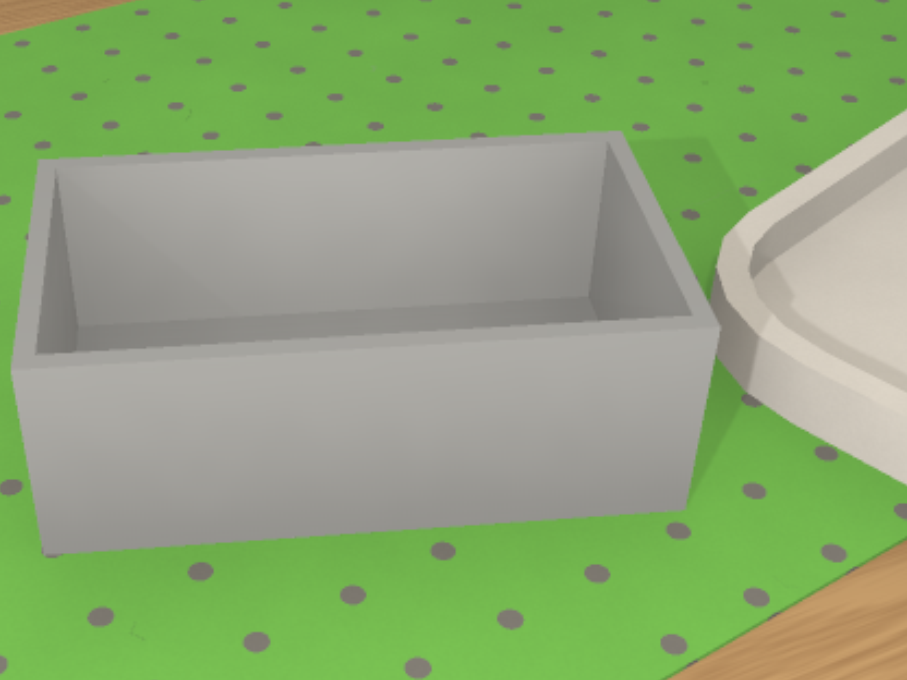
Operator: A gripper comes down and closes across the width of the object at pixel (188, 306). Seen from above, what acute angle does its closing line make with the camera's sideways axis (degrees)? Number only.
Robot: 79
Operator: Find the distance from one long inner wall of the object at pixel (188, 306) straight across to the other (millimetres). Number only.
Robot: 54
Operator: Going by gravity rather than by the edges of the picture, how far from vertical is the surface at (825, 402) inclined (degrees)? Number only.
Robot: 0
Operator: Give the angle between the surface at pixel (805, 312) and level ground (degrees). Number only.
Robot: 0
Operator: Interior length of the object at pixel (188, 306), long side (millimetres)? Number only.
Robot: 99
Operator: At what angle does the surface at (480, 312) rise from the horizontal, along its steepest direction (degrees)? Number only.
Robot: 2
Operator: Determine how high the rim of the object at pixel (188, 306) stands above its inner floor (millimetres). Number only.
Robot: 35
